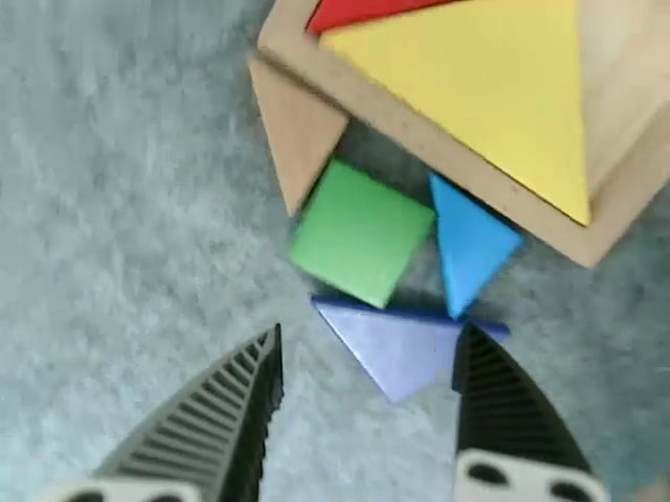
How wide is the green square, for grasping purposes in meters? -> 0.036 m.
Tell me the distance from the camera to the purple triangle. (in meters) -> 0.159 m.
